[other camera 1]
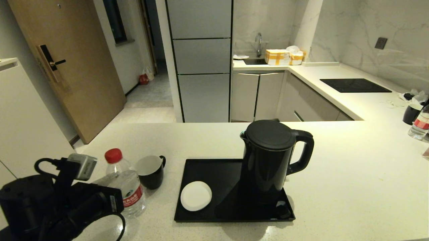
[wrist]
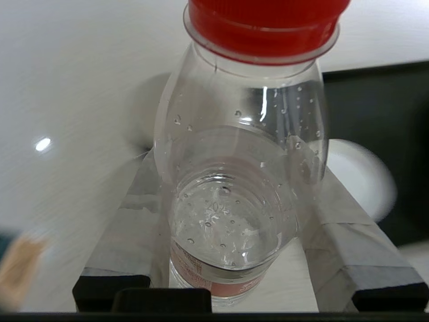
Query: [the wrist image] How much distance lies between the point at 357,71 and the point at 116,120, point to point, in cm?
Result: I'd say 36.0 centimeters.
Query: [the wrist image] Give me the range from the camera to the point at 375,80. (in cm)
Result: 44.3 centimeters or so.
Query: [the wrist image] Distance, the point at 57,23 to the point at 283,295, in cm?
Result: They're about 56.1 centimeters apart.
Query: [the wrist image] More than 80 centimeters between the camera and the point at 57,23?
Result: No
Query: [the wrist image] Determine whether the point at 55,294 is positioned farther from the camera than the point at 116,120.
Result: No
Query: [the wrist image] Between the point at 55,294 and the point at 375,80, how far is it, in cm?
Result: About 49.5 centimeters.
